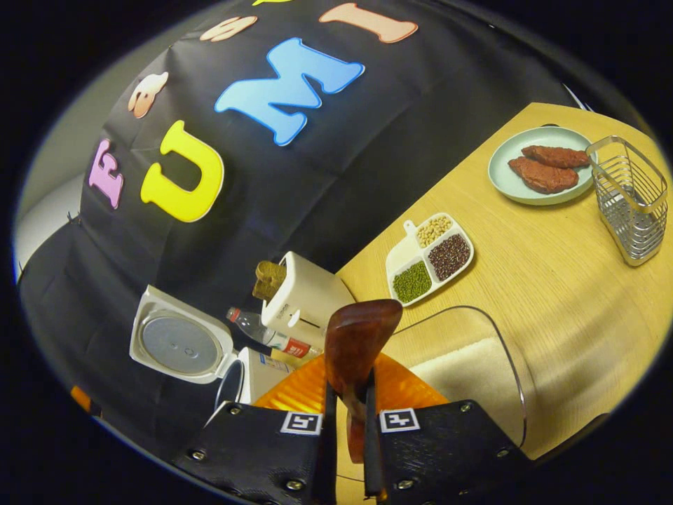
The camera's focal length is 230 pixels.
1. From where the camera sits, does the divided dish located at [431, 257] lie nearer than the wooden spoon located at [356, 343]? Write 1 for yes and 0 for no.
0
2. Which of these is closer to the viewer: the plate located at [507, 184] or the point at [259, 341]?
The plate located at [507, 184]
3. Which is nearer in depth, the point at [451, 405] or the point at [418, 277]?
The point at [451, 405]
